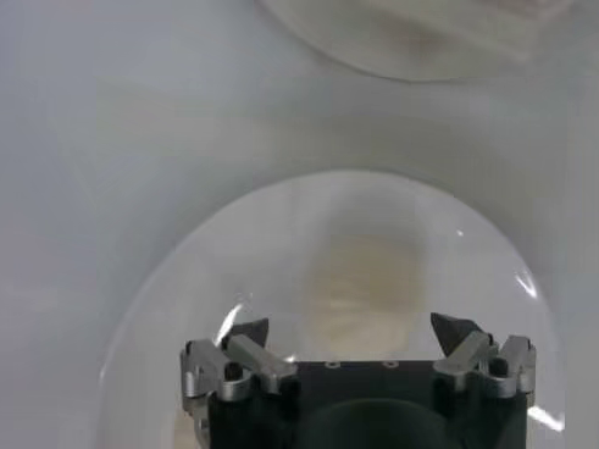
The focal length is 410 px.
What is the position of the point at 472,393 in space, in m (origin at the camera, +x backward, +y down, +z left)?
(-0.143, 0.062, -0.064)

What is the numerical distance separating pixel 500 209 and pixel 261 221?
17.3cm

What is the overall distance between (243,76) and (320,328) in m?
0.168

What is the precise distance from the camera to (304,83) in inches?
10.51

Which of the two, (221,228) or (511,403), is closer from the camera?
(511,403)

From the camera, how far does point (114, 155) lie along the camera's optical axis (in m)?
0.249

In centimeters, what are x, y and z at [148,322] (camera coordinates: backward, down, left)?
(-23.8, 5.6, 8.6)

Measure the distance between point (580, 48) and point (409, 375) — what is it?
11.93 inches

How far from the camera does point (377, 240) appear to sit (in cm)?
25.8

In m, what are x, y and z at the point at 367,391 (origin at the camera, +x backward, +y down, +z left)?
(-0.143, 0.060, -0.025)

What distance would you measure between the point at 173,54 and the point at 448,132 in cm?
18.8

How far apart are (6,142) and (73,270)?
0.264 feet

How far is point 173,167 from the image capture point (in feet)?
0.829

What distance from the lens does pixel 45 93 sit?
246 millimetres

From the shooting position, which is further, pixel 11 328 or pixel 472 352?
pixel 11 328

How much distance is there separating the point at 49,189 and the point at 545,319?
0.328 metres

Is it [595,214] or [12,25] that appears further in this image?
[595,214]

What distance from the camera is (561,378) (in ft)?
0.903

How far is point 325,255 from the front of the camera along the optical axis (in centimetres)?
25.4

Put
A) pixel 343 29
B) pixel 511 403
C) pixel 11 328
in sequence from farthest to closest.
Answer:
1. pixel 343 29
2. pixel 11 328
3. pixel 511 403

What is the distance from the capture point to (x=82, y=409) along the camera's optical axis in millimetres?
238

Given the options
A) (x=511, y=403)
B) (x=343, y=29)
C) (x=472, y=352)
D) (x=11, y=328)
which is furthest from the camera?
(x=343, y=29)

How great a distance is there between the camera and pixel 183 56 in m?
0.257
